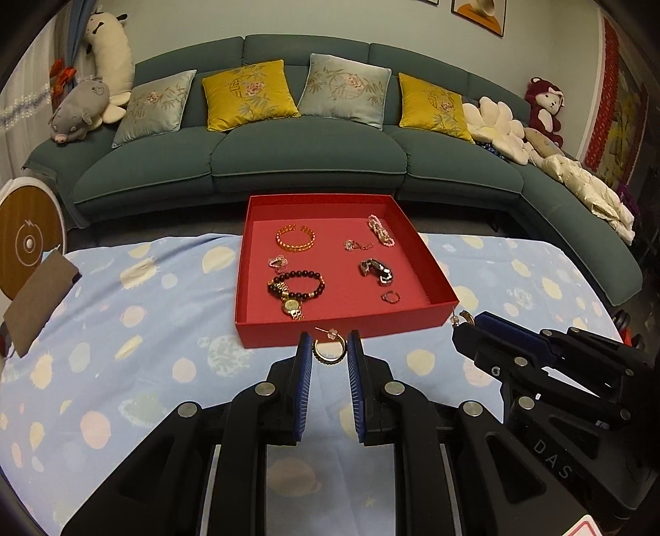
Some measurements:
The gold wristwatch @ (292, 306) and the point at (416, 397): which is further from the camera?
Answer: The gold wristwatch @ (292, 306)
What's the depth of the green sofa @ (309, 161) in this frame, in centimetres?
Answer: Approximately 77.7 cm
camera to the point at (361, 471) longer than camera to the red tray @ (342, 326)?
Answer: No
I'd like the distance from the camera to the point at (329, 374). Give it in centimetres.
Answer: Approximately 24.1 cm
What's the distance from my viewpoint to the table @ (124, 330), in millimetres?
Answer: Approximately 235 mm
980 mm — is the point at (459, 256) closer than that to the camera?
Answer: Yes
